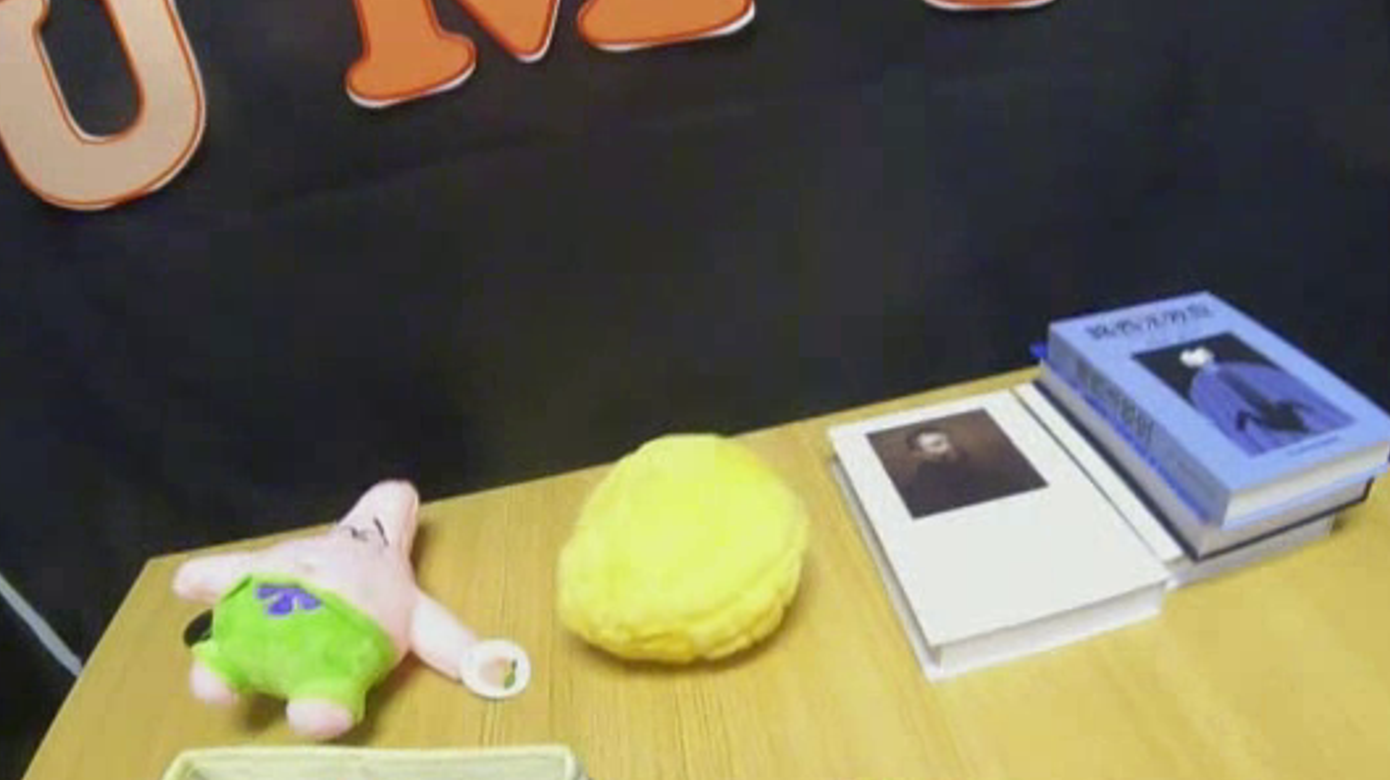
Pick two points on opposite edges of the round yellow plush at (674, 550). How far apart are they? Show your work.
Physical span ≈ 14.9 cm
Opposite edges: (560, 550), (807, 550)
Apparent span = 807 - 560 = 247 px
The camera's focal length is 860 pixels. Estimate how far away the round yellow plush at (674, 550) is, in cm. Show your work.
Distance from the camera = focal length * physical span / apparent span = 860 * 14.9 / 247 = 51.9 cm
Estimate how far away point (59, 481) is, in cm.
88.2
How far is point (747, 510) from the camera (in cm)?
51.1
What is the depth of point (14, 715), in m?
0.87
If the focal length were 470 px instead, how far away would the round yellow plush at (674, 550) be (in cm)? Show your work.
Distance from the camera = focal length * physical span / apparent span = 470 * 14.9 / 247 = 28.4 cm
